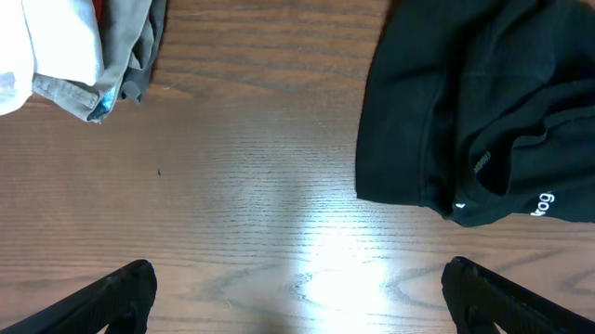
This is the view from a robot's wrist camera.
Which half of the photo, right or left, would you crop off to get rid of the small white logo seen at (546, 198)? right
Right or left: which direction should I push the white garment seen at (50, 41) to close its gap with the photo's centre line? right
